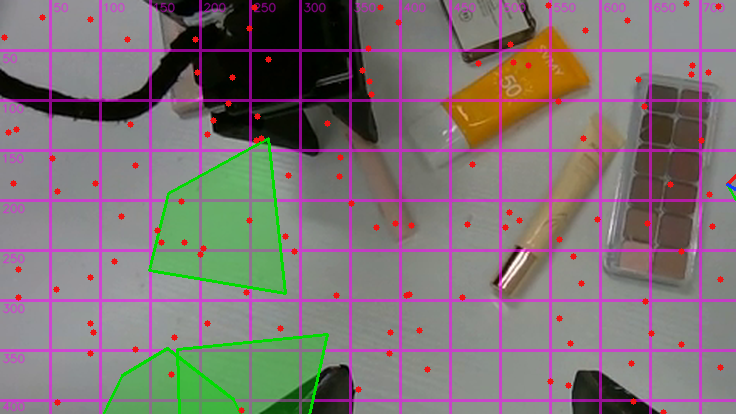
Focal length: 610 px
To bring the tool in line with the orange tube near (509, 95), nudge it right.
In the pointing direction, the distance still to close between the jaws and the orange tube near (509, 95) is 25.9 cm.
